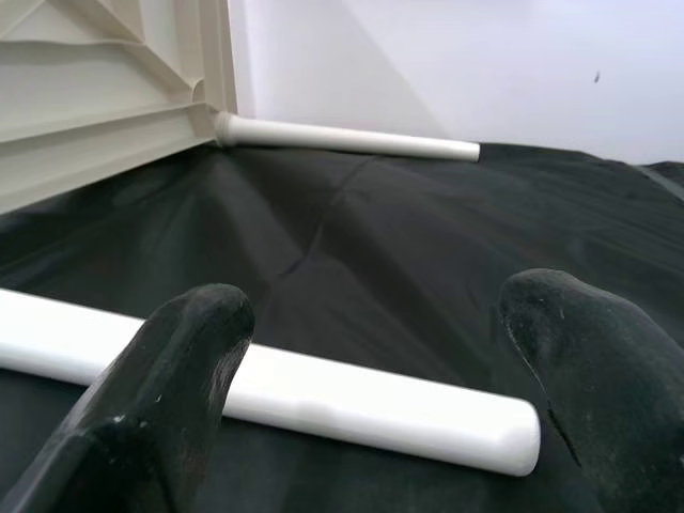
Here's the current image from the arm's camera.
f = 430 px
the surface at <370, 485>/the surface at <199, 51> closer to camera - The surface at <370, 485>.
measured depth of the surface at <578, 352> - 7.3cm.
the surface at <383, 384> or the surface at <321, 297> nearer camera - The surface at <383, 384>.
the surface at <601, 83> compared to the surface at <624, 424>, nearer - The surface at <624, 424>.
